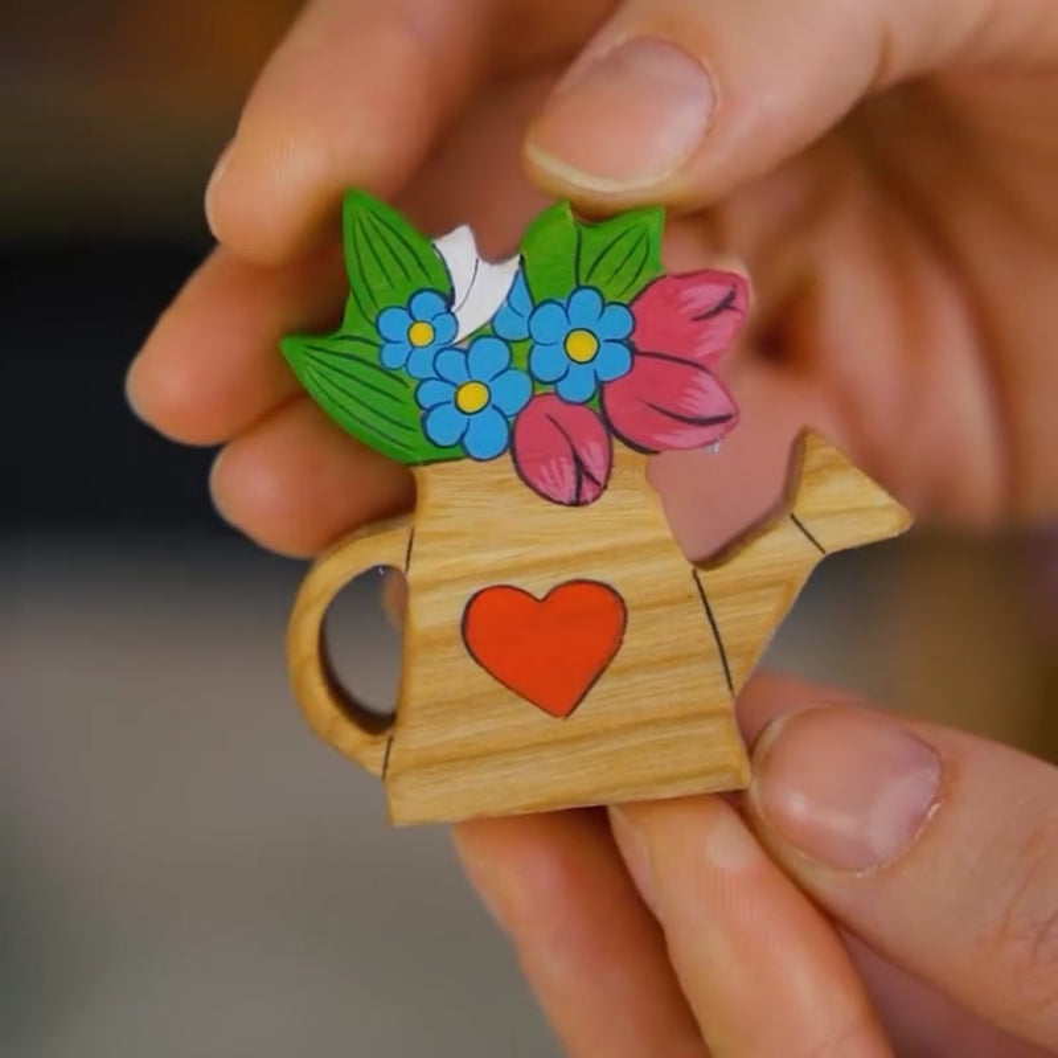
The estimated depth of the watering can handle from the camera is 0.232 m.
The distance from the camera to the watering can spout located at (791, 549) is 0.230 m.
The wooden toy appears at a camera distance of 0.228 m.
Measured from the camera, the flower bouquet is 0.225 m away.
